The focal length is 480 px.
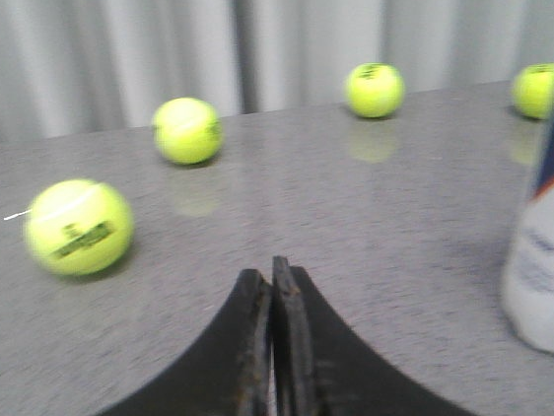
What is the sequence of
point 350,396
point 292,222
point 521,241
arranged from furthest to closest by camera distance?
point 292,222, point 521,241, point 350,396

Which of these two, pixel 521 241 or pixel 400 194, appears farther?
pixel 400 194

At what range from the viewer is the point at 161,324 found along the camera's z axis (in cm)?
30.5

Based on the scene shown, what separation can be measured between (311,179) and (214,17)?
0.228 meters

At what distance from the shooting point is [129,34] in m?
0.516

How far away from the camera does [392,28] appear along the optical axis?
63.5 centimetres

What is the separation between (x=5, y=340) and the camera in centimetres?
29.6

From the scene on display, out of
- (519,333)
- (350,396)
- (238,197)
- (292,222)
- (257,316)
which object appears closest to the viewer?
(350,396)

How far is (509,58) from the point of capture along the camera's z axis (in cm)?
71.7

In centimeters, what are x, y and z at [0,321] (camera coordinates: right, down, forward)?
(-17.4, 7.1, 30.8)

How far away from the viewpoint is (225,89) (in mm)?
591

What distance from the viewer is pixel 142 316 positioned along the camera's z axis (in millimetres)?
311

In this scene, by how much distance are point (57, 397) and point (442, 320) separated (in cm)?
22.5

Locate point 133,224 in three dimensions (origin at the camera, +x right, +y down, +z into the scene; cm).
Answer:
(-11.9, 1.3, 40.3)

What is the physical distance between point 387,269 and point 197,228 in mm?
154

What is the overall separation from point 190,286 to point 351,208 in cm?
16.0

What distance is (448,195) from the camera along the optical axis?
0.439m

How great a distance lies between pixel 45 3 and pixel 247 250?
1.112 feet

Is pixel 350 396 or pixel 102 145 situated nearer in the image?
pixel 350 396

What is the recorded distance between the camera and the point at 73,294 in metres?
0.330

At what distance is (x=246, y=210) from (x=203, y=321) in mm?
134

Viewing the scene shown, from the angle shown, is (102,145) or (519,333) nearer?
(519,333)

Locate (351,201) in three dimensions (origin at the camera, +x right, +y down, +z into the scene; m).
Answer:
(0.066, -0.006, 0.431)
